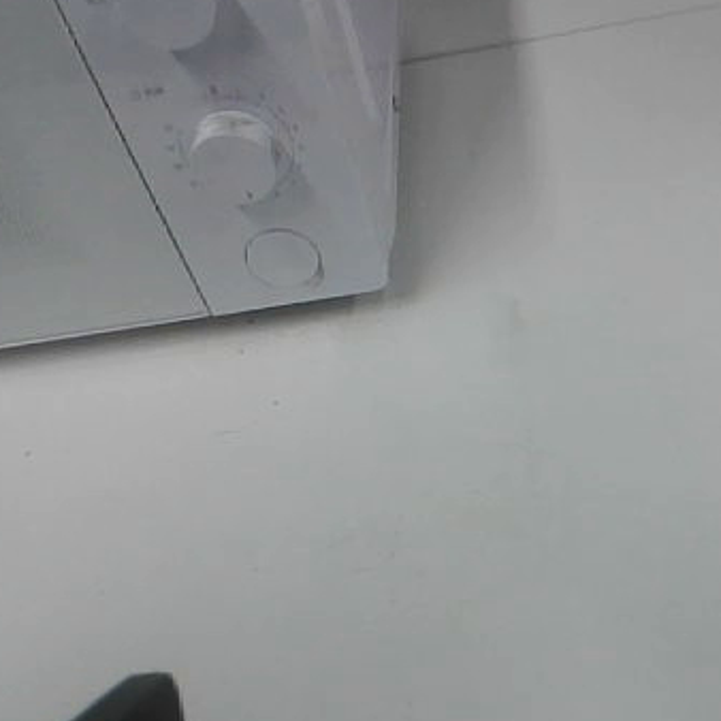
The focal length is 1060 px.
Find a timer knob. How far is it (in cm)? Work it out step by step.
Pixel: (239, 156)
Edges: (190, 157), (289, 157)
Size in the image = 289 - 190 = 99 px
Physical size ≈ 4.2 cm
Depth = focal length × physical size / size in the image = 1060 × 4.2 / 99 = 45.0 cm
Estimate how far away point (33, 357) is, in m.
0.549
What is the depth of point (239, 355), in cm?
53.4
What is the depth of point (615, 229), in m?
0.563
